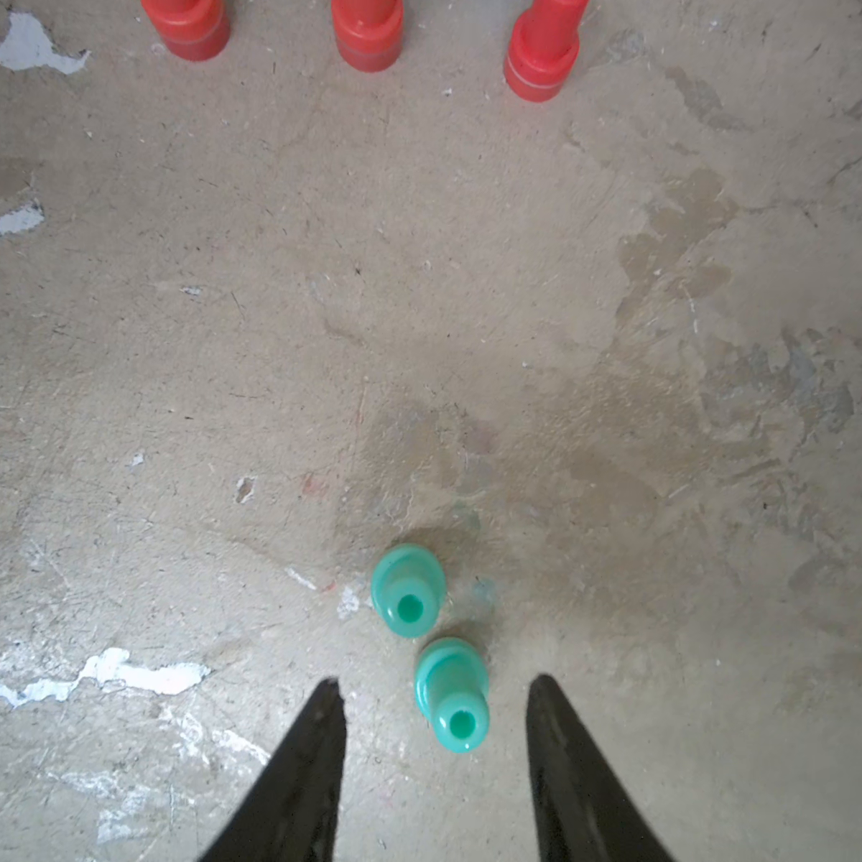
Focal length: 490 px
Give the two-axis move, ignoring depth, that centers the gripper on the red cap seen at <544, 49>. Tell me briefly.
Move the gripper 1.5 in to the right and 4.9 in up.
Where along the depth axis is the red cap seen at <544, 49>, counting from the camera? Tell me briefly.
7.0 in, roughly.
